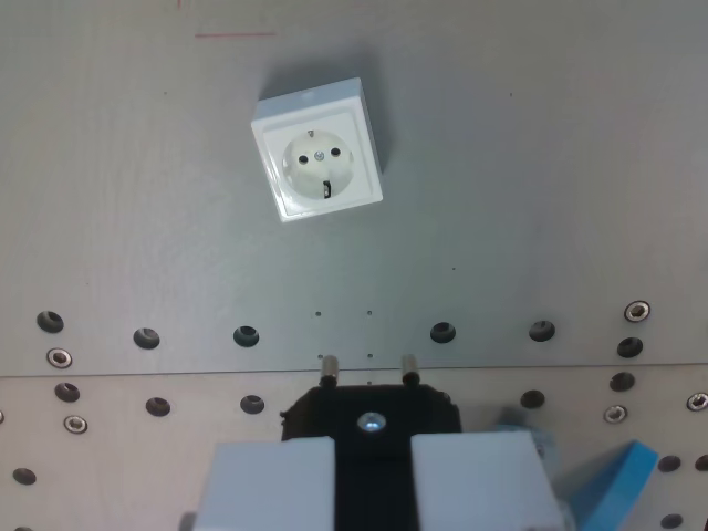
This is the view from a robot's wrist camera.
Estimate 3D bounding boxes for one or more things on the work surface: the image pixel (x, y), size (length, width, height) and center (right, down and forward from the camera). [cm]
white power socket: [318, 151]; [6.2, 6.1, 5.2]; [-1.9, -6.9, 39.1] cm

